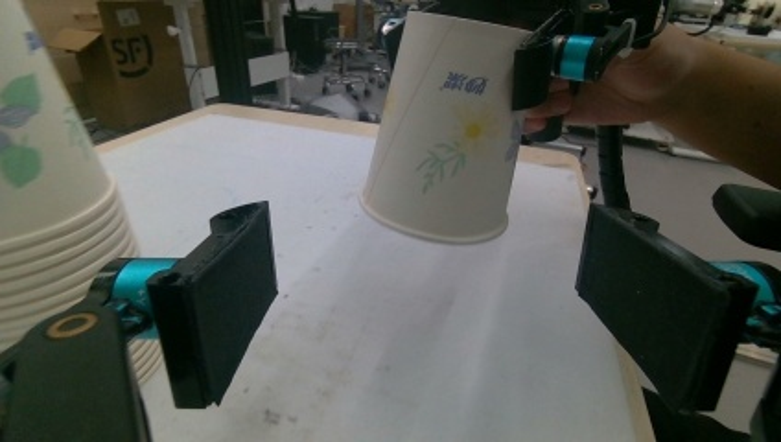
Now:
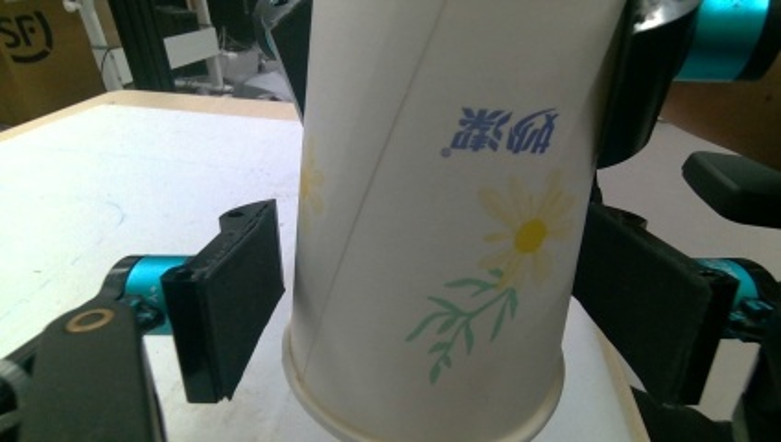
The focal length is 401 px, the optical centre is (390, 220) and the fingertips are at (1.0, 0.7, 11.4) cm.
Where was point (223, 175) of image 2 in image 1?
[309, 175]
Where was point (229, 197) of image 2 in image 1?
[314, 193]
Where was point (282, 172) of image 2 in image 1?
[355, 176]
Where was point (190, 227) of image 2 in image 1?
[285, 211]
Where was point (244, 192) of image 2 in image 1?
[326, 189]
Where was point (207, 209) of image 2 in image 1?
[297, 199]
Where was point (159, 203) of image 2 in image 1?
[261, 192]
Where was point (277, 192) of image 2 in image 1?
[351, 191]
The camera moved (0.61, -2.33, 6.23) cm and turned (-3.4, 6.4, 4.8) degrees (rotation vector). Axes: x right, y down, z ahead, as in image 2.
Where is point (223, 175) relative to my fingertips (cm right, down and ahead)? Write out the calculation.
In image 1: (309, 175)
Lens distortion: small
With the camera's turn undone = (309, 175) rotated by (3.4, -6.4, -4.8) degrees = (256, 158)
Parallax in x = 256 - 223 = 33 px
Pixels from centre = 256 - 390 = -134 px
Depth = (focal length · move right - pixels from centre · move ahead) / parallax = (401 · 0.61 - (-134) · 6.23) / 33 = (244.61 - (-834.82)) / 33 = 1079.43 / 33 = 32.7 cm
Right of the camera = (x - centre x) · depth / focal length = (223 - 390) · 32.7 / 401 = -13.6 cm
Down from the camera = (y - centre y) · depth / focal length = (175 - 220) · 32.7 / 401 = -3.7 cm
Offset = (right, down, depth) - fingertips = (-13.6, -3.7, 32.7) - (1.0, 0.7, 11.4) = (-14.6, -4.4, 21.3) cm
If I closed now, would that point be between the fingertips? no
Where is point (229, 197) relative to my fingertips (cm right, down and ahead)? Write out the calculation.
In image 1: (314, 193)
Lens distortion: small
With the camera's turn undone = (314, 193) rotated by (3.4, -6.4, -4.8) degrees = (263, 176)
Parallax in x = 263 - 229 = 34 px
Pixels from centre = 263 - 390 = -127 px
Depth = (focal length · move right - pixels from centre · move ahead) / parallax = (401 · 0.61 - (-127) · 6.23) / 34 = (244.61 - (-791.21)) / 34 = 1035.82 / 34 = 30.5 cm
Right of the camera = (x - centre x) · depth / focal length = (229 - 390) · 30.5 / 401 = -12.2 cm
Down from the camera = (y - centre y) · depth / focal length = (197 - 220) · 30.5 / 401 = -1.7 cm
Offset = (right, down, depth) - fingertips = (-12.2, -1.7, 30.5) - (1.0, 0.7, 11.4) = (-13.2, -2.4, 19.1) cm
If I closed now, would that point be between the fingertips? no
